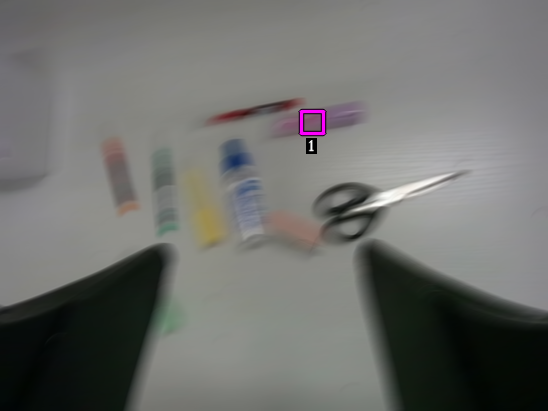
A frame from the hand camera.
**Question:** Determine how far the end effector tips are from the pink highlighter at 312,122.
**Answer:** approx. 29 centimeters

